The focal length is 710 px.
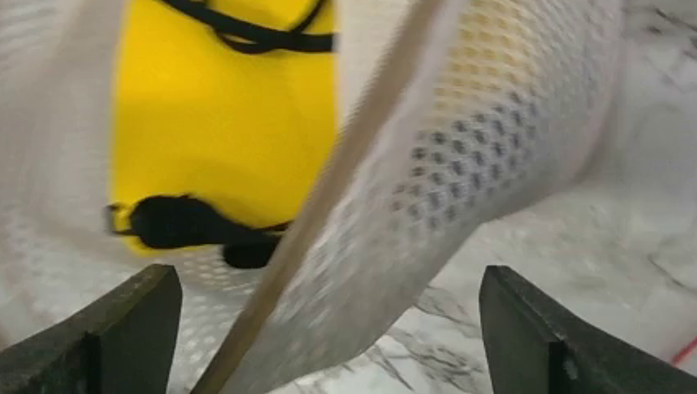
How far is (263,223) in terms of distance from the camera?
19.8 cm

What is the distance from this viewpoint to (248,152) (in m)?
0.202

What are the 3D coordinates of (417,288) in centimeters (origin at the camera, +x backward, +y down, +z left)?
(-15.6, 2.0, -1.5)

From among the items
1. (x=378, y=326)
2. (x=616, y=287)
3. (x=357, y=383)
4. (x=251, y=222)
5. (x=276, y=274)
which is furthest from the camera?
(x=357, y=383)

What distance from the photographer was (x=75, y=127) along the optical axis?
8.26 inches

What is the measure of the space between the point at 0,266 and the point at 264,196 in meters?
0.072

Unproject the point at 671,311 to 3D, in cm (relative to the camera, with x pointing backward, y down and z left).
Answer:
(-21.7, 3.6, -10.0)

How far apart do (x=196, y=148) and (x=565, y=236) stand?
12.3 centimetres

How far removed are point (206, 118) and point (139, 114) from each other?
0.021m

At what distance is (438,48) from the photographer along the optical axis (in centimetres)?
13.7

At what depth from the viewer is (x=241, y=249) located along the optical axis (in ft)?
0.652

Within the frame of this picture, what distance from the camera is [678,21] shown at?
0.668ft

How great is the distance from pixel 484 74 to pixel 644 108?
8.7cm

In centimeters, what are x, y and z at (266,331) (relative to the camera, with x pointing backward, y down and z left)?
(-12.5, 2.4, 1.4)

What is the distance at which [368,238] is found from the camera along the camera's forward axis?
5.34 inches

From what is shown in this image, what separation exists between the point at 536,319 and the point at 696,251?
4.99 inches

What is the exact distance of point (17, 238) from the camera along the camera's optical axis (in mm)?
193

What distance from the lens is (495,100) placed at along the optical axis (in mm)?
153

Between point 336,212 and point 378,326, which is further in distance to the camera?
point 378,326

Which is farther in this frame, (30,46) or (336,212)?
(30,46)

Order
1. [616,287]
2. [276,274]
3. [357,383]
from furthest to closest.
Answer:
1. [357,383]
2. [616,287]
3. [276,274]

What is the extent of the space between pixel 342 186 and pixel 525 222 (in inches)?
5.17

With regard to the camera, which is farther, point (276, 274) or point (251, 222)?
point (251, 222)
